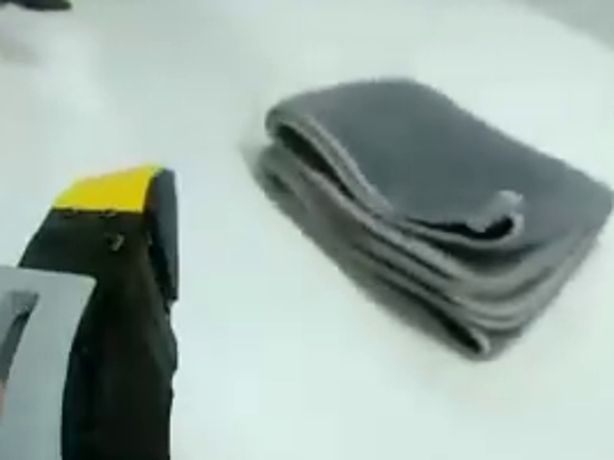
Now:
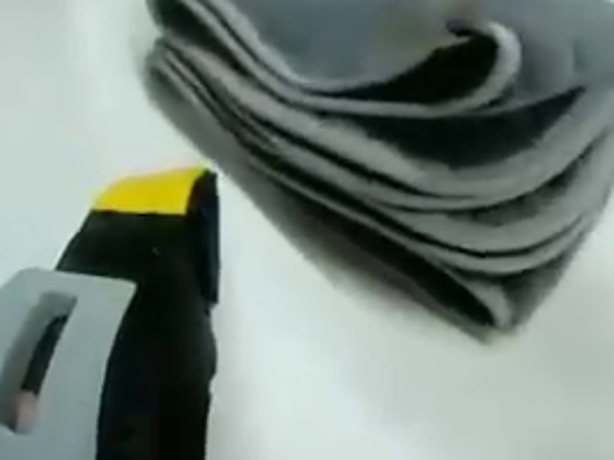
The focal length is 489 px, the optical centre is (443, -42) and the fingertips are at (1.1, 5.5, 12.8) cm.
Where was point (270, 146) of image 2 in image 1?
[365, 242]
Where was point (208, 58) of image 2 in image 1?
[320, 176]
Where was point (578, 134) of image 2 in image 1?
[545, 258]
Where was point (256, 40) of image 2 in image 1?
[360, 176]
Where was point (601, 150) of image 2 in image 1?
[556, 270]
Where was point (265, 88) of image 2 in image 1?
[365, 207]
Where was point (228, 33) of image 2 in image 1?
[338, 165]
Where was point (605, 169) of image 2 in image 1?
[557, 280]
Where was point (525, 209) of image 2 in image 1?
[507, 294]
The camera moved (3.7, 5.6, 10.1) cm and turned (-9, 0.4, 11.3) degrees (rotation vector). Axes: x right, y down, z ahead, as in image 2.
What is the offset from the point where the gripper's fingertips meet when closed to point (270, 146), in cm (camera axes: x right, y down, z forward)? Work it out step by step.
Same point in image 1: (365, 242)
Lens distortion: too large to triangulate
Depth ≈ 13.3 cm
Right of the camera ≈ -5.2 cm
Down from the camera ≈ 5.7 cm
From the fingertips = (right, down, depth) − fingertips = (-5.2, 5.7, 13.3) − (1.1, 5.5, 12.8) = (-6.3, 0.2, 0.5) cm
If I closed now, would that point be between the fingertips? no
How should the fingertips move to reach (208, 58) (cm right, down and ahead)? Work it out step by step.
Same point in image 1: (320, 176)
Lens distortion: too large to triangulate
Depth ≈ 15.8 cm
Right of the camera ≈ -8.5 cm
Down from the camera ≈ 3.6 cm
From the fingertips = (right, down, depth) − fingertips = (-8.5, 3.6, 15.8) − (1.1, 5.5, 12.8) = (-9.6, -1.9, 3.0) cm
If I closed now, would that point be between the fingertips? no
